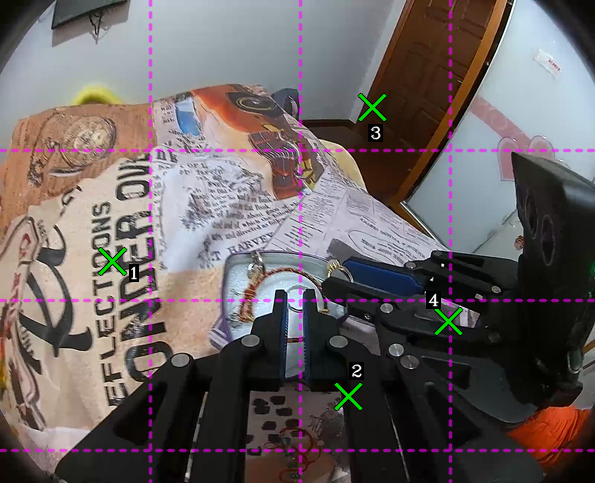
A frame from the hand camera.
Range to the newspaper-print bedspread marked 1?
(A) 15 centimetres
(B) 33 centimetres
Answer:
(A)
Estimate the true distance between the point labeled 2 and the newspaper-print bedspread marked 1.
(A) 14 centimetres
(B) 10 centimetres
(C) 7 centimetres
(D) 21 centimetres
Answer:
(D)
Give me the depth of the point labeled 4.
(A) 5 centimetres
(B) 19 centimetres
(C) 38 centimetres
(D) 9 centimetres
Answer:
(B)
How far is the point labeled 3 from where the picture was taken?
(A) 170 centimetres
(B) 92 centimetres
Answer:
(A)
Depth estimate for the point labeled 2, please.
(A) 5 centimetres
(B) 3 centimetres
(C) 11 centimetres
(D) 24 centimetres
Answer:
(A)
